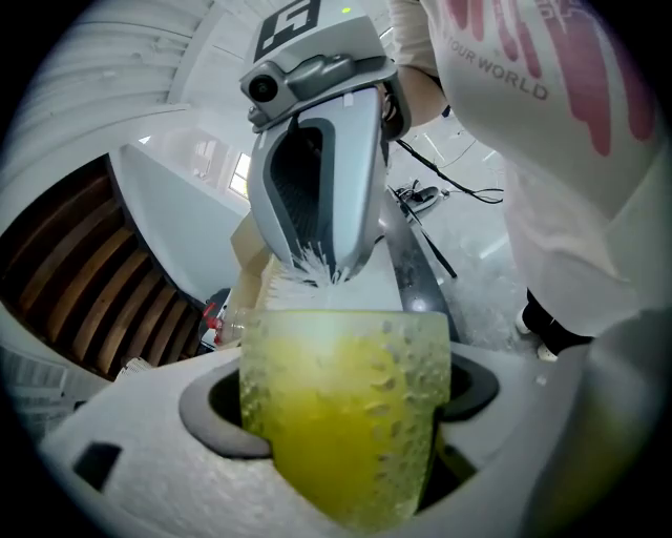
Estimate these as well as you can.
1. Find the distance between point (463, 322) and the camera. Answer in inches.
26.2 in
